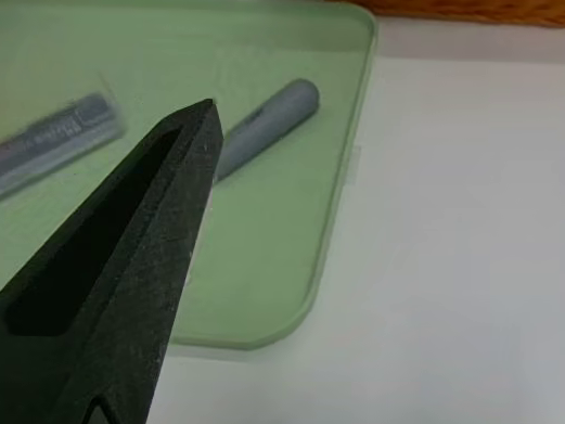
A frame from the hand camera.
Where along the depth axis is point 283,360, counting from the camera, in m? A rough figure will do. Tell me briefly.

Measured from the camera, point 283,360 is 0.35 metres away.

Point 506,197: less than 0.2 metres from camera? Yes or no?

no

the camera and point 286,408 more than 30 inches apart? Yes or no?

no

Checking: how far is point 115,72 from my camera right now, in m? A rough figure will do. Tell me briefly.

Relative to the camera, point 115,72 sits at a depth of 0.51 metres.

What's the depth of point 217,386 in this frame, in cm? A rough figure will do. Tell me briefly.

Point 217,386 has a depth from the camera of 35 centimetres.

